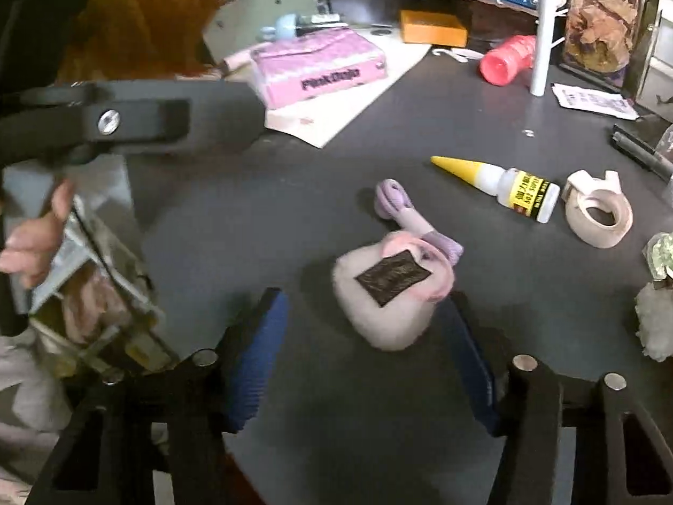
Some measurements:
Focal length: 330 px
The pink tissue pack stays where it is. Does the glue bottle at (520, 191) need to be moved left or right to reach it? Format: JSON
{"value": "left"}
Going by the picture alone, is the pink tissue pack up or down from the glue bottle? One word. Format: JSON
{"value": "up"}
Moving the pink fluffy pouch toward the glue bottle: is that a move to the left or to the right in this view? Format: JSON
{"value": "right"}
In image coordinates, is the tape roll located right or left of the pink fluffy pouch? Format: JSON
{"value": "right"}
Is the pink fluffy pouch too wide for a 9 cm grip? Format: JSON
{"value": false}
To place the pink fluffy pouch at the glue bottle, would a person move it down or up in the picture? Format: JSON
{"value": "up"}
